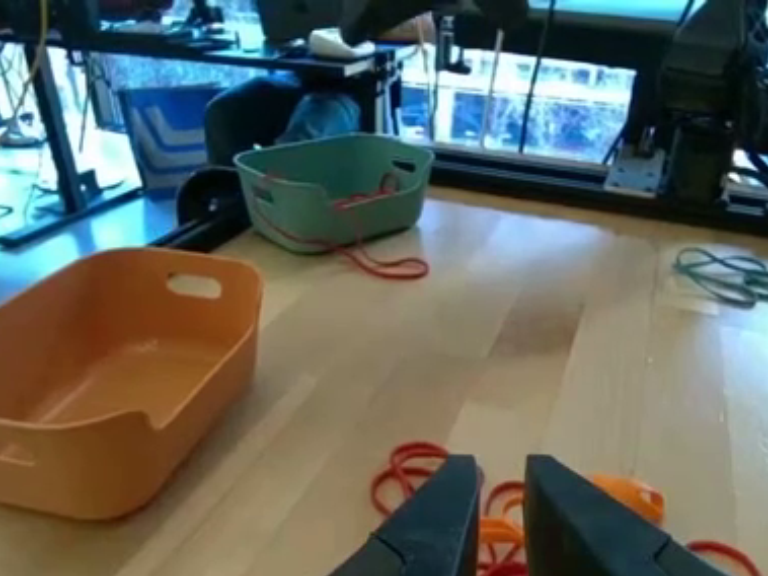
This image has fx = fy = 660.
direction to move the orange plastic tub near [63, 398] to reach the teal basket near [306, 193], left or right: right
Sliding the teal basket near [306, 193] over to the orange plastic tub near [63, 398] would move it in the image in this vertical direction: down.
